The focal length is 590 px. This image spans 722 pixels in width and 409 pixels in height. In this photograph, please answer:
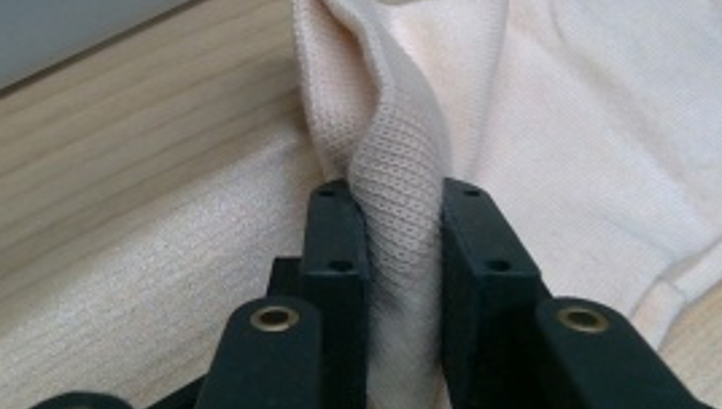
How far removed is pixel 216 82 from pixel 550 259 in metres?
0.079

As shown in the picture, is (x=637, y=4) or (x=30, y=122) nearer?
(x=30, y=122)

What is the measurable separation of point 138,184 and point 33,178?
20 millimetres

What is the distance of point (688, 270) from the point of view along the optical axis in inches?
4.45

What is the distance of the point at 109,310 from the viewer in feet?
0.340

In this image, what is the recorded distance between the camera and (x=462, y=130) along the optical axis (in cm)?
11.1

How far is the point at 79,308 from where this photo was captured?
0.103 meters

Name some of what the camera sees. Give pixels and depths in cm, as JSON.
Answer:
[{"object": "sock", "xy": [400, 178], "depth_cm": 8.9}]

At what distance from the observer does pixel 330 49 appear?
10.0 cm

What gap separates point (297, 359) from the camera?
62mm

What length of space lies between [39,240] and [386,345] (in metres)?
0.069

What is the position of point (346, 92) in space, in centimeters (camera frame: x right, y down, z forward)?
(-0.3, -1.9, 9.9)

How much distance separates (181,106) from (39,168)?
31mm

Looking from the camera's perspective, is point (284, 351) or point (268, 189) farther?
point (268, 189)

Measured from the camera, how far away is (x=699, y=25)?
146mm

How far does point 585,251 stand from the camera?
105 mm

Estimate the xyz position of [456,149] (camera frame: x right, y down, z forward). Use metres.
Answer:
(0.018, -0.010, 0.109)

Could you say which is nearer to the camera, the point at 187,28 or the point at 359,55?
the point at 359,55
